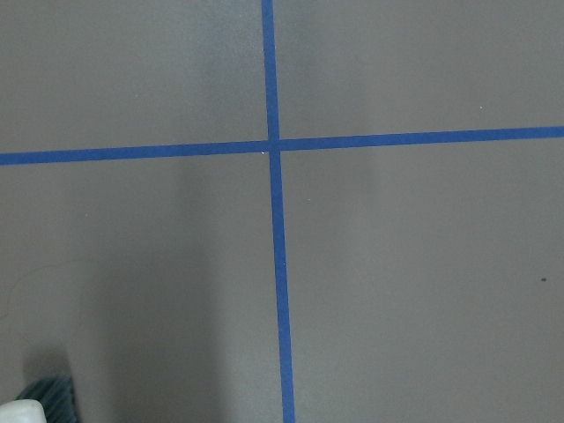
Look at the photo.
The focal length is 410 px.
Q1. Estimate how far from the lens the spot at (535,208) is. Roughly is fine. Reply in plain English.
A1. The z-distance from the camera to the spot at (535,208) is 14 inches.

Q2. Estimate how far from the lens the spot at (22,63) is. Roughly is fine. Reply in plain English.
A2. The z-distance from the camera to the spot at (22,63) is 14 inches.

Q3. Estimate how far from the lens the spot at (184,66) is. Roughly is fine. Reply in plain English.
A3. The z-distance from the camera to the spot at (184,66) is 14 inches.

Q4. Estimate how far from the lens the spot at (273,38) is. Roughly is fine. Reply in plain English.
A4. The z-distance from the camera to the spot at (273,38) is 14 inches.

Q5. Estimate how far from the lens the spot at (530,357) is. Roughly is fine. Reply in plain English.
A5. The z-distance from the camera to the spot at (530,357) is 14 inches.

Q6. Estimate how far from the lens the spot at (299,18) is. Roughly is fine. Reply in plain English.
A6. The z-distance from the camera to the spot at (299,18) is 14 inches.

